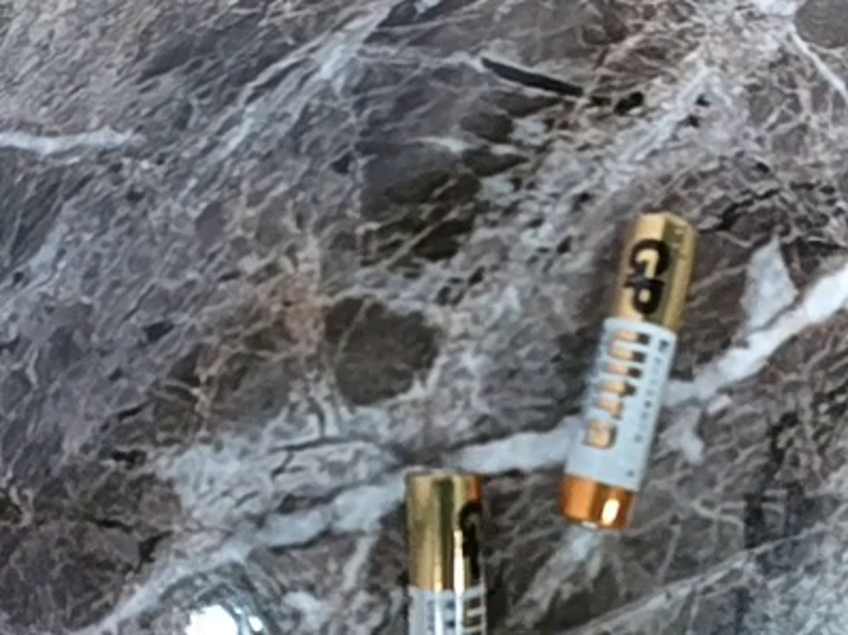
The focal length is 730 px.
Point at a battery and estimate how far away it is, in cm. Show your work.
Position in the image: (608, 459)
Endpoints: (589, 526), (674, 215)
Size in the image = sqrt((674 - 589)^2 + (526 - 215)^2) = 322 px
Physical size: about 4.4 cm
Depth = focal length * physical size / size in the image = 730 * 4.4 / 322 = 10.0 cm
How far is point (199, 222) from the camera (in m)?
0.112
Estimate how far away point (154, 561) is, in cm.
10.4
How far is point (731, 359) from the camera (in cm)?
10.1
